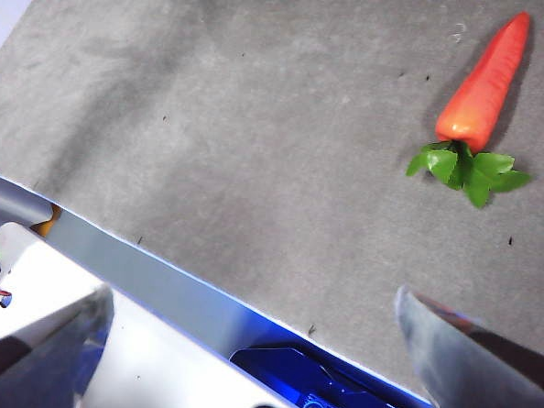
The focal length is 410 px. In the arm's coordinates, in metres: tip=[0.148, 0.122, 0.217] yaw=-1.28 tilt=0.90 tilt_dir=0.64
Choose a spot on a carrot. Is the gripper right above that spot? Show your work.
Carrot: at (467, 119)
Spot straight below the gripper: (367, 371)
Offset right in the picture ≈ 0.100 m
Offset up in the picture ≈ 0.169 m
Picture right, in the arm's axes = (cos(yaw), sin(yaw)) = (cos(-1.28), sin(-1.28)) = (0.287, -0.958)
Picture up, in the arm's axes = (-sin(yaw), cos(yaw)) = (0.958, 0.287)
Move = offset right · picture right + offset up · picture up = 0.100 · (0.287, -0.958) + 0.169 · (0.958, 0.287) = (0.191, -0.047) m
Target = tip + move = (0.148, 0.122) + (0.191, -0.047) = (0.339, 0.075) m
Distance to move = √(0.191² + (-0.047)²) = 0.197 m
Lined up (within 0.02 m)? 0.197 ≥ 0.02, so no
